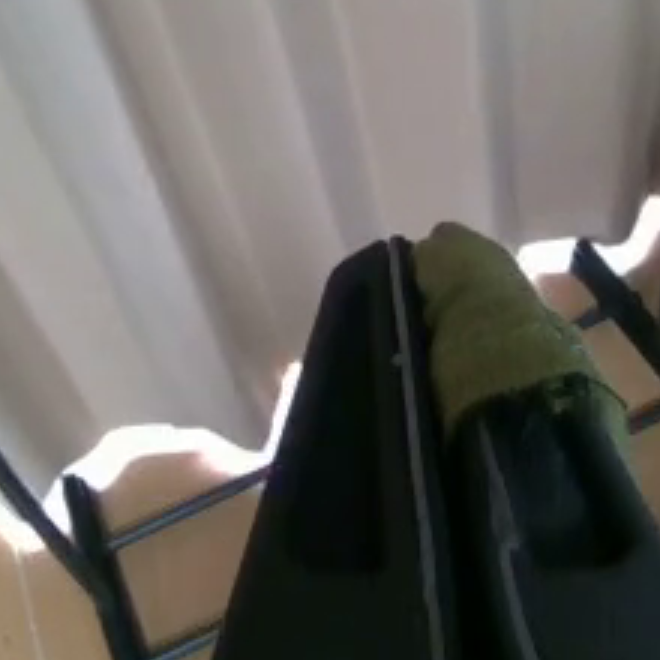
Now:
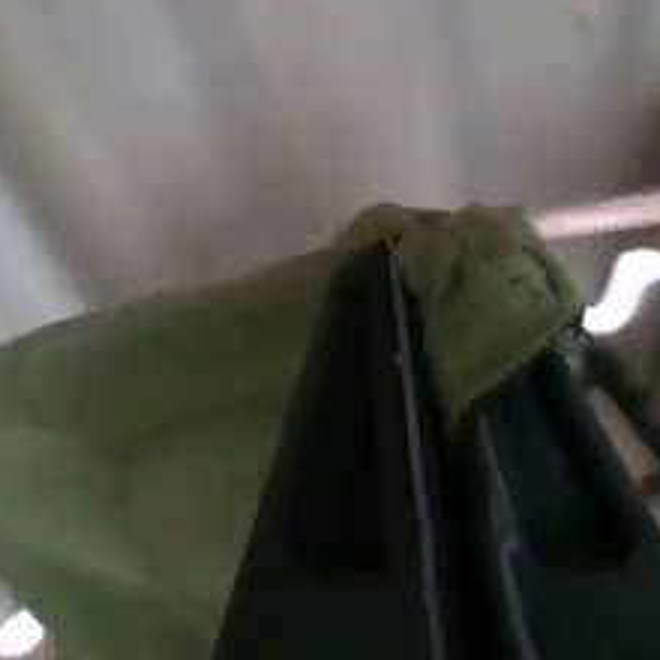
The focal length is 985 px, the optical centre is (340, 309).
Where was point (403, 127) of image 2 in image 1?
[435, 15]
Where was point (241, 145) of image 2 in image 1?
[286, 13]
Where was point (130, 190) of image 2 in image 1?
[181, 53]
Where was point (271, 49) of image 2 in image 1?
out of view
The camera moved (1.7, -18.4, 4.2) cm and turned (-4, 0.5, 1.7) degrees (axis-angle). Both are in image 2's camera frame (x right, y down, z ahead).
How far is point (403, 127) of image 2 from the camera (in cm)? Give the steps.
Same point in image 1: (435, 15)
Lens distortion: small
With the camera's turn undone = (435, 15) rotated by (4, -0.5, -1.7) degrees = (418, -64)
Disparity in y = -64 - 127 = -191 px
Pixels from centre = -64 - 309 = -373 px
Depth = (focal length × move down - pixels from centre × move ahead) / disparity = (985 × (-18.4) - (-373) × 4.2) / (-191) = (-18124 - (-1566.6)) / (-191) = -16557.4 / (-191) = 86.7 cm
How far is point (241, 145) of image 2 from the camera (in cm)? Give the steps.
Same point in image 1: (286, 13)
Lens distortion: small
With the camera's turn undone = (286, 13) rotated by (4, -0.5, -1.7) degrees = (266, -62)
Disparity in y = -62 - 145 = -207 px
Pixels from centre = -62 - 309 = -371 px
Depth = (focal length × move down - pixels from centre × move ahead) / disparity = (985 × (-18.4) - (-371) × 4.2) / (-207) = (-18124 - (-1558.2)) / (-207) = -16565.8 / (-207) = 80.0 cm
